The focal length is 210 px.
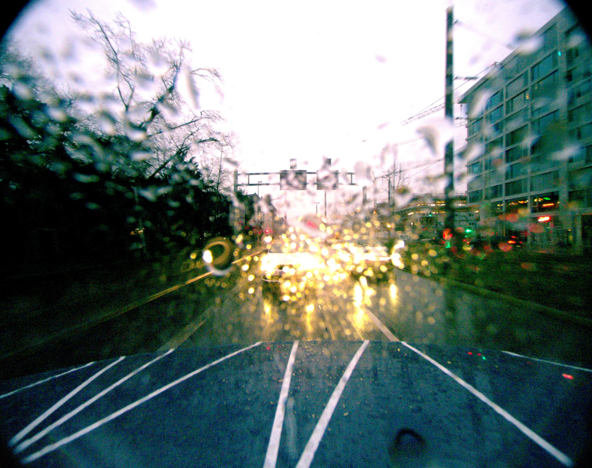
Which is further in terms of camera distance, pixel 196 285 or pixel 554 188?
pixel 554 188

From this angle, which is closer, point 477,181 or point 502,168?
point 502,168

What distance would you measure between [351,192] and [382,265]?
15971 millimetres

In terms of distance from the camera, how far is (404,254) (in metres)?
15.2

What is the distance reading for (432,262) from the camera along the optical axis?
11.1 meters

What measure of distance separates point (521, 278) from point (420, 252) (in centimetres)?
977

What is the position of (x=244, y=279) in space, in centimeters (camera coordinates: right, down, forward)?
(-209, 167, 815)

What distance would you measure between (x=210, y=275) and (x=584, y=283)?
12.4 metres

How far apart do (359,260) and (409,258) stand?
646cm

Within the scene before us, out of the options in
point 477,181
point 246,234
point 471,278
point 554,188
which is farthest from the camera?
point 477,181

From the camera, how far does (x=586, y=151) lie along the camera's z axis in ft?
89.3

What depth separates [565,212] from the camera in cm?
2922

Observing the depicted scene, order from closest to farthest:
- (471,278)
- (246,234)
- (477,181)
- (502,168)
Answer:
(471,278) → (246,234) → (502,168) → (477,181)

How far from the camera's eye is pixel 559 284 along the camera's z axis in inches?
235

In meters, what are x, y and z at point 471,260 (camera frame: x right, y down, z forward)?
(9.19, 1.30, 10.97)

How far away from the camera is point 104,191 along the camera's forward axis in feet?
29.4

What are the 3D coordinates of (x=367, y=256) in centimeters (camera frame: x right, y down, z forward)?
(289, 81, 851)

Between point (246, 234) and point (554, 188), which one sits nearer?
point (246, 234)

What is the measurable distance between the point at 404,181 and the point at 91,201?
16030mm

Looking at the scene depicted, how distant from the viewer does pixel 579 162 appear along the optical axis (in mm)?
27785

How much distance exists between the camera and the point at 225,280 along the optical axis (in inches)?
312

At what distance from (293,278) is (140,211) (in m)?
5.96

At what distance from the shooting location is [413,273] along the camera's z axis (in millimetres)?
7947
